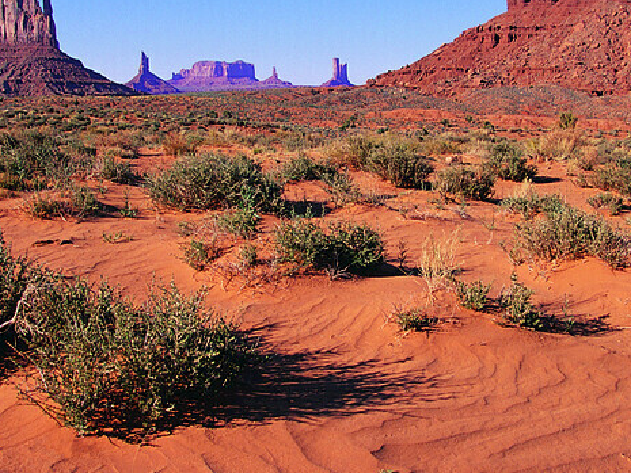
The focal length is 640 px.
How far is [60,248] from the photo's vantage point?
683cm

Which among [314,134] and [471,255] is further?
[314,134]

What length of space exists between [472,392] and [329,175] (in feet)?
21.7

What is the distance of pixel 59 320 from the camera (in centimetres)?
381

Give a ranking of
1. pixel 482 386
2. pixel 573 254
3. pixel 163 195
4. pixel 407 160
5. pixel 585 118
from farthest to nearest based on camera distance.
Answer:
1. pixel 585 118
2. pixel 407 160
3. pixel 163 195
4. pixel 573 254
5. pixel 482 386

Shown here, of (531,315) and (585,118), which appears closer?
(531,315)

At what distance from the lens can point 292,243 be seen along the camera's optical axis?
5.68m

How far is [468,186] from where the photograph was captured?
9.60 m

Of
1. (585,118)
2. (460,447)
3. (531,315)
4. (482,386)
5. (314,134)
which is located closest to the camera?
(460,447)

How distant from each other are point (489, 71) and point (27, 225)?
56.2m

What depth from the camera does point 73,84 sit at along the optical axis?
267ft

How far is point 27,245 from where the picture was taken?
692cm

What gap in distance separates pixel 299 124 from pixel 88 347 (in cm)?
2962

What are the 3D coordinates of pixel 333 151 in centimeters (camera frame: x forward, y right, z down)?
(1253, 38, -166)

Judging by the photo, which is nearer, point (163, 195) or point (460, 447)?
point (460, 447)

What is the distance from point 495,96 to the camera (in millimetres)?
47474

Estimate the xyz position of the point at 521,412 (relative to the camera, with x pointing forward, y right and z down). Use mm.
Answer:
(3595, 1185, 1007)

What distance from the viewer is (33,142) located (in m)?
12.4

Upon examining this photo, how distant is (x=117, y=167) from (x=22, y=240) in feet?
11.5

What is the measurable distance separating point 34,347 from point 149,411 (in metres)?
0.99

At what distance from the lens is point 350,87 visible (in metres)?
62.1

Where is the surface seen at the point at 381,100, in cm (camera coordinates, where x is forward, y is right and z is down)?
(5018, 535, -1063)

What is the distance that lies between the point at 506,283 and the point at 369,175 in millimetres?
6047
